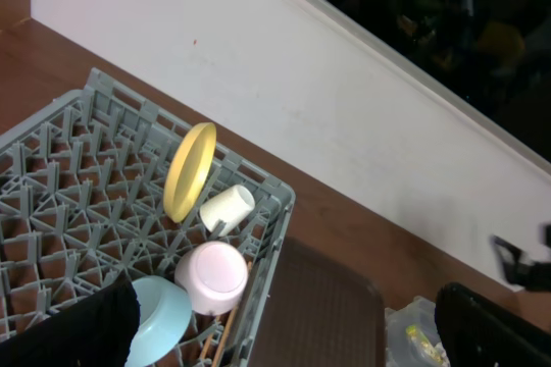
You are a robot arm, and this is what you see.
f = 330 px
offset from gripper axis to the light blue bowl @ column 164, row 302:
Left: 6 inches; down: 10 inches.
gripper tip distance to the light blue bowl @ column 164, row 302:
15 inches.
